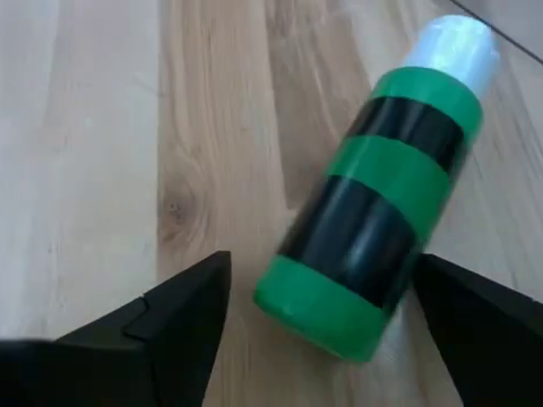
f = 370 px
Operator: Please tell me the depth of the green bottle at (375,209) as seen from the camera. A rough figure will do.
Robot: 9cm
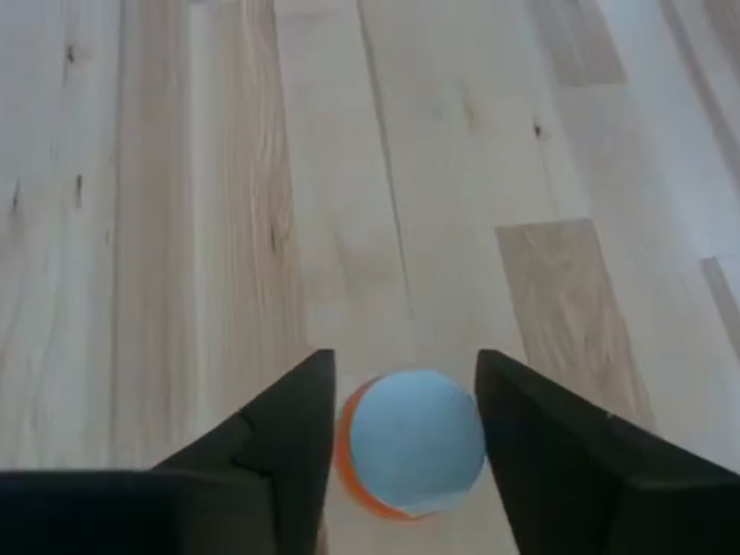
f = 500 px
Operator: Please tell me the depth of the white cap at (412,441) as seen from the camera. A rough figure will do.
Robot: 9cm
